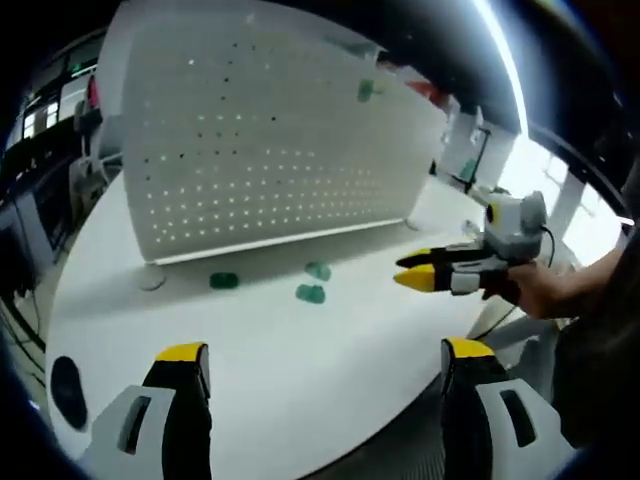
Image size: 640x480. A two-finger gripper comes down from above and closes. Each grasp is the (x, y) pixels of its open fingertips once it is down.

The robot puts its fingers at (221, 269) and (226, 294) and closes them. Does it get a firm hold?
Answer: Yes

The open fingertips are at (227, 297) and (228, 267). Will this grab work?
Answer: Yes

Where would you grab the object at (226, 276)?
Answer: [[224, 269], [224, 295]]

